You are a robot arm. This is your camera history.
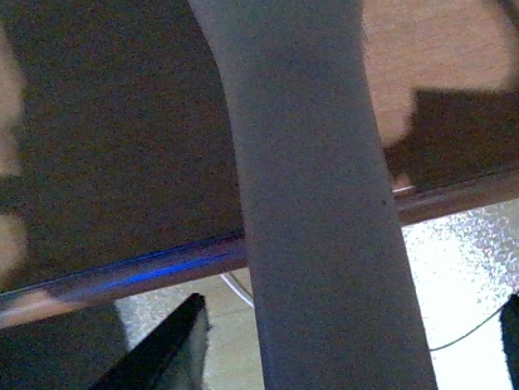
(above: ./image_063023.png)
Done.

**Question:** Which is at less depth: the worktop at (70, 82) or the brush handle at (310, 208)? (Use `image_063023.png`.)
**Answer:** brush handle

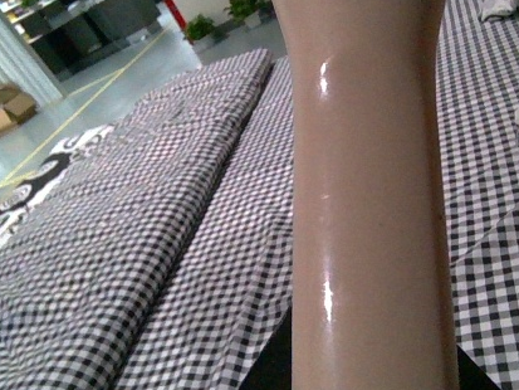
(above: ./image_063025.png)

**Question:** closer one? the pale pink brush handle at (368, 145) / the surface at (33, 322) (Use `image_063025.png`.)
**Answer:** pale pink brush handle at (368, 145)

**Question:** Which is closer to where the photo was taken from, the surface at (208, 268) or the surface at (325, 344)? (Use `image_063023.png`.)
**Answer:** surface at (325, 344)

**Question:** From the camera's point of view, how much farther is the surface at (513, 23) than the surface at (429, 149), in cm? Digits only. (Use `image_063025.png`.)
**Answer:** 89.8

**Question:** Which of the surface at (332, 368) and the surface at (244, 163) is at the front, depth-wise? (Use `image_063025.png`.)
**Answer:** surface at (332, 368)

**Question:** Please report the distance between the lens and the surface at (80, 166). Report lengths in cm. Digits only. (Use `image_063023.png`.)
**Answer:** 14.6

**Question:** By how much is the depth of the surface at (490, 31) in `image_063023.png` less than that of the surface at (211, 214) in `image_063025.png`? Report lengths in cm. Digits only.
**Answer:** 91.8

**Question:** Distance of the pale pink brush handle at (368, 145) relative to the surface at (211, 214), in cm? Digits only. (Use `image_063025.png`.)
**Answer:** 97.7

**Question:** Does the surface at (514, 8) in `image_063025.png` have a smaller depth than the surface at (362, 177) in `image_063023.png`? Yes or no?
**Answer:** no

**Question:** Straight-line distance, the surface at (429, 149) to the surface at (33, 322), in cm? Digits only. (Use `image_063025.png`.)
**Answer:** 96.8

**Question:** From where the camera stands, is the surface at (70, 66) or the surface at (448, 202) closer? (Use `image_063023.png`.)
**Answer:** surface at (448, 202)

